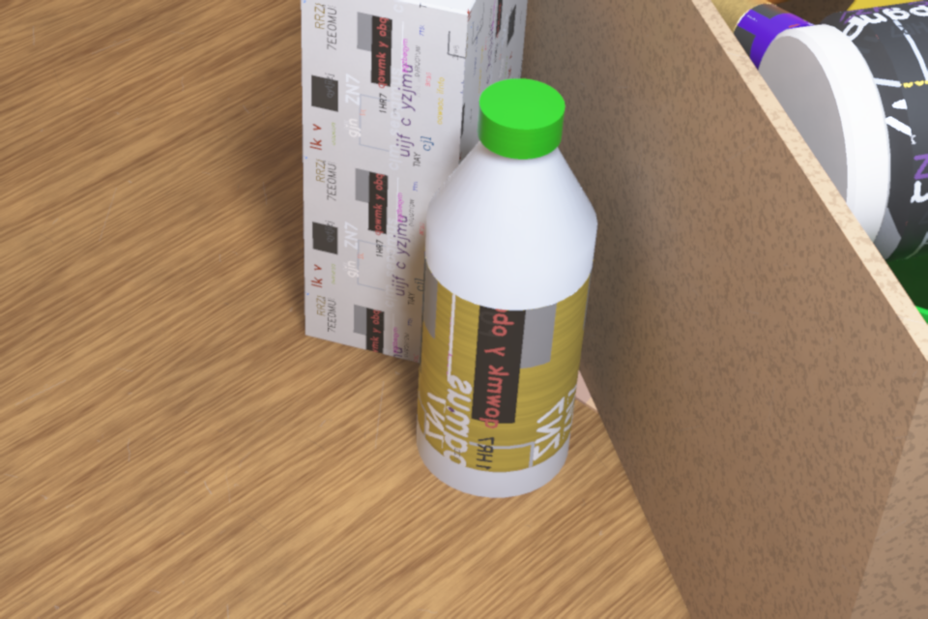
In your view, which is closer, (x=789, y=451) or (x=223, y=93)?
(x=789, y=451)

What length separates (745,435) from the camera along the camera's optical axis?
0.601 meters

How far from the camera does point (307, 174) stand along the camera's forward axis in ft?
2.383

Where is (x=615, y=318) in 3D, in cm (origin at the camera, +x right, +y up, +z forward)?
(6.0, -0.4, 71.9)

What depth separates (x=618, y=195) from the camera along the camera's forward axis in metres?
0.693

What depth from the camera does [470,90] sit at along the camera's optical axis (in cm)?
68.9

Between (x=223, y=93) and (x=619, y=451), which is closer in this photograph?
(x=619, y=451)

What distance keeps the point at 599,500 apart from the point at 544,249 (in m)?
0.130

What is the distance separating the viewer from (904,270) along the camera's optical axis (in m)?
0.732

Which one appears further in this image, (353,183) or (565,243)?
(353,183)

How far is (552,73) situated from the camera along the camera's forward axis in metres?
0.753

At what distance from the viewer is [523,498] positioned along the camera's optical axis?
0.724 metres

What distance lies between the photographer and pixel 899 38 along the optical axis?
586mm

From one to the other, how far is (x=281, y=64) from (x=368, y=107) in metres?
0.253

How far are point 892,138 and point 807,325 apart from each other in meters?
0.078

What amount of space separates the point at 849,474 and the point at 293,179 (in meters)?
0.406

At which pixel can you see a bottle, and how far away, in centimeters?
[505, 301], 65.2 centimeters

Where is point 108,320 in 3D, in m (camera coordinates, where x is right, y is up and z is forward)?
(-0.155, -0.005, 0.788)
